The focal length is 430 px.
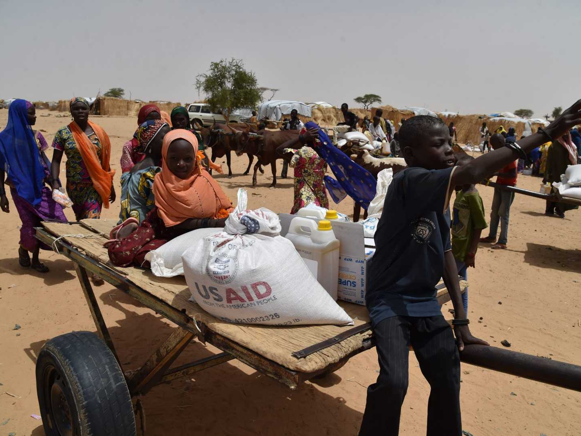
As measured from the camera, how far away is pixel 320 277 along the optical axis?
7.12ft

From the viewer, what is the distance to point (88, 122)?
522 centimetres

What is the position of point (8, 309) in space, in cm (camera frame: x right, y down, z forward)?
(-298, 96, 462)

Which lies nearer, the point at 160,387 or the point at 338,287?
the point at 338,287

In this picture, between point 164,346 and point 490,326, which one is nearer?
point 164,346

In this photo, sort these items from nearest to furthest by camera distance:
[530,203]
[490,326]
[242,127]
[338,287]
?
[338,287] → [490,326] → [530,203] → [242,127]

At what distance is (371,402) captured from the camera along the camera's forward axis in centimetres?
179

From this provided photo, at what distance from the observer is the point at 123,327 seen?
4.39 metres

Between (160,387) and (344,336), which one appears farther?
(160,387)

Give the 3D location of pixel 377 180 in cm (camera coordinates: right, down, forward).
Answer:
(80, -35, 395)

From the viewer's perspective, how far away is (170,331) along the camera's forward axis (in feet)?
14.2

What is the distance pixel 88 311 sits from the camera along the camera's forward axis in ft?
15.3

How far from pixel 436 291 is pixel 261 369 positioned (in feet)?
3.08

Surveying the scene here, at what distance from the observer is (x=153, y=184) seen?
3.10 m

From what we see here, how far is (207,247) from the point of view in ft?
6.40

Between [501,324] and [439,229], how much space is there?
3.47 metres

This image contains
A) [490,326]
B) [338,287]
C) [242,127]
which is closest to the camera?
[338,287]

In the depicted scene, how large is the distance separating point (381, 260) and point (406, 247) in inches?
5.7

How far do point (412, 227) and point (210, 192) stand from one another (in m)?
1.54

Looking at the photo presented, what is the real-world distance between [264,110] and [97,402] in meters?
34.1

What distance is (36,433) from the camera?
293cm

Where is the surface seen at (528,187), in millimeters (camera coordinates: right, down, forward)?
(8008, -1024, 14336)

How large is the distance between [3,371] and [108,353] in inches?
77.4
